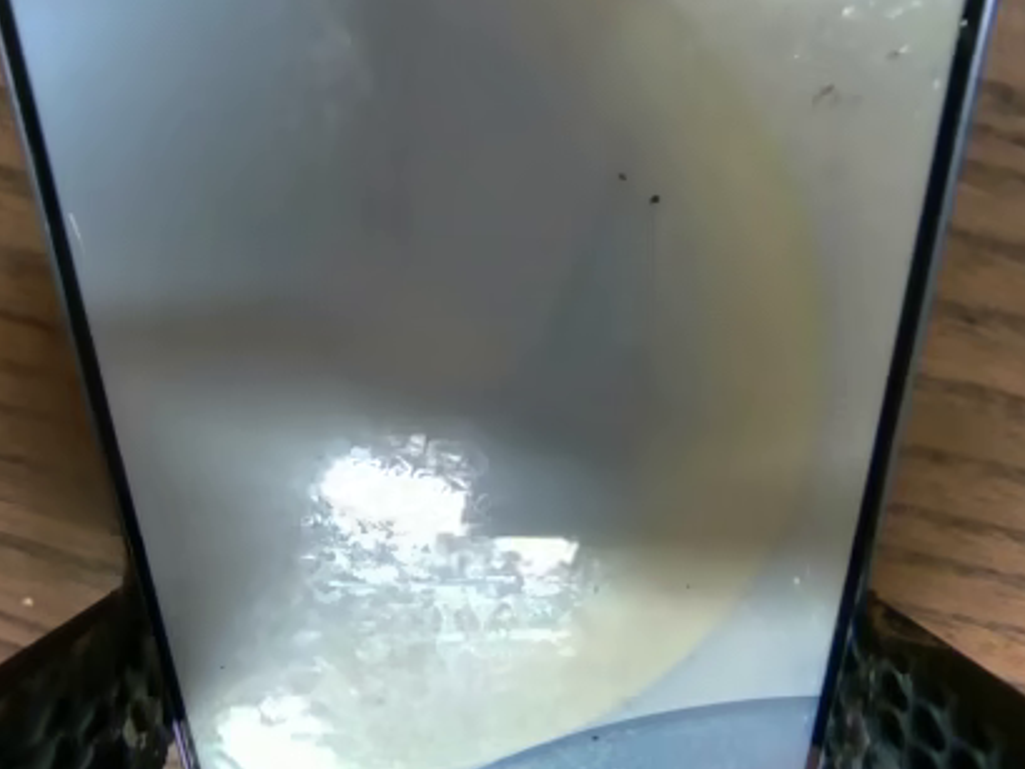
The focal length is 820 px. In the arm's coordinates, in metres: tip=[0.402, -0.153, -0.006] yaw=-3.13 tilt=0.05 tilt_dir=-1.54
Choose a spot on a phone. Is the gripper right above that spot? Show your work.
Phone: pixel (489, 271)
Spot straight below the gripper: (505, 635)
Error right in the image ≈ -0.001 m
Error up in the image ≈ 0.046 m
Image right, in the arm's axes = (cos(yaw), sin(yaw)) = (cos(-3.13), sin(-3.13)) = (-1.000, -0.012)
Image up, in the arm's axes = (-sin(yaw), cos(yaw)) = (0.012, -1.000)
Move = error right × image right + error up × image up = -0.001 × (-1.000, -0.012) + 0.046 × (0.012, -1.000) = (0.002, -0.046) m
Target = tip + move = (0.402, -0.153) + (0.002, -0.046) = (0.404, -0.199) m
Distance to move = √(0.002² + (-0.046)²) = 0.046 m
Lined up (within 0.02 m)? 0.046 ≥ 0.02, so no
